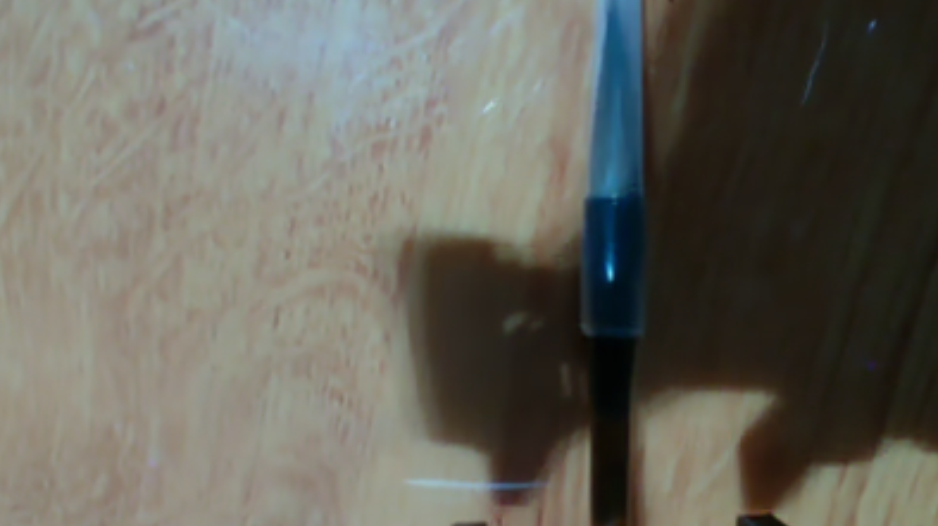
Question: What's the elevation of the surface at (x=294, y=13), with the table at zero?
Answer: 0.0cm.

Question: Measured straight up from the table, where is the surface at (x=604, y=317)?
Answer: 2.5cm.

